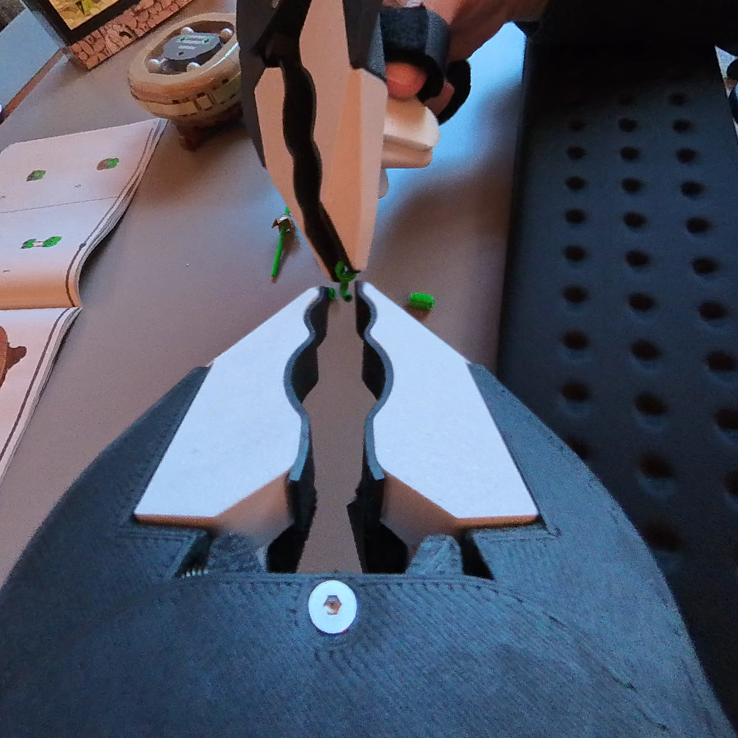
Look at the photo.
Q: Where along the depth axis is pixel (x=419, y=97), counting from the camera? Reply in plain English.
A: 157 mm from the camera.
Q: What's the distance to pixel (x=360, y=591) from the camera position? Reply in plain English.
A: It's about 55 mm away.
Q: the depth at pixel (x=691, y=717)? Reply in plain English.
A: Depth: 51 mm.
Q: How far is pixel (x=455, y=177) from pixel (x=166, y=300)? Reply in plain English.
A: That's roughly 192 mm.
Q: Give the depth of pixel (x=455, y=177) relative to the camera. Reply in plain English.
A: The depth is 238 mm.
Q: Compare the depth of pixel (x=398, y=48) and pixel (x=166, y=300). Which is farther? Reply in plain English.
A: Pixel (x=166, y=300) is farther.
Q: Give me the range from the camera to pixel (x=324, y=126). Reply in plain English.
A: Roughly 133 mm from the viewpoint.
